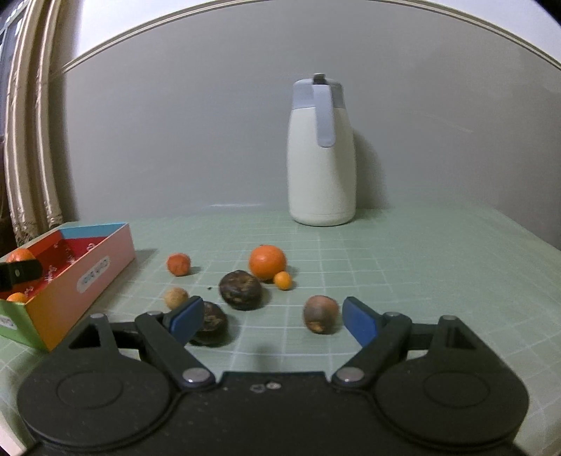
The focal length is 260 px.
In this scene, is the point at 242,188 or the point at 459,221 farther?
the point at 242,188

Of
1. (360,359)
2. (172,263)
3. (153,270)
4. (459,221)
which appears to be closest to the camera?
(360,359)

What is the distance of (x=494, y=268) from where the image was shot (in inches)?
10.46

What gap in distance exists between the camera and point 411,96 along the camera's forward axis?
468 mm

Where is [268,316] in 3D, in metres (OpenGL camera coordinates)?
(-0.005, -0.073, -0.240)

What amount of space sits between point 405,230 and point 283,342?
13.01 inches

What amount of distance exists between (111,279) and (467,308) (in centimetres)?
43.3

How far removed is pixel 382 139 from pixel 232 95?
35.0cm

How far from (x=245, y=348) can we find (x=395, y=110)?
0.557 meters

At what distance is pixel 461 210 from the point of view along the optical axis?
1.714 feet

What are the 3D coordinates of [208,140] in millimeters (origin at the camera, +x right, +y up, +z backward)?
(-157, 232, -572)

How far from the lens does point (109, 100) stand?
0.560 metres

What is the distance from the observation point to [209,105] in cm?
54.2

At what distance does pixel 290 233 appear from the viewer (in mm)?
445

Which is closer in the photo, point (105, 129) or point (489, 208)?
point (489, 208)

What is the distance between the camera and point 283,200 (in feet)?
1.958

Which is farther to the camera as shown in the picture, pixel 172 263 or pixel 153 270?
pixel 153 270

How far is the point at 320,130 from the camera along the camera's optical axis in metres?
0.366

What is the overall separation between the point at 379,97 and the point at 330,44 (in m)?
0.166

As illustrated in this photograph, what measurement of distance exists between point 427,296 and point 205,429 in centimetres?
27.0

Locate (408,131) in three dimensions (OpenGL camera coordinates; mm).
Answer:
(303, 244, -497)

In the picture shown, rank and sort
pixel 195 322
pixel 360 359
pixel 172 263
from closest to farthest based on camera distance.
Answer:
pixel 360 359
pixel 195 322
pixel 172 263

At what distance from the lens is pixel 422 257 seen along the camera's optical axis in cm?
32.4
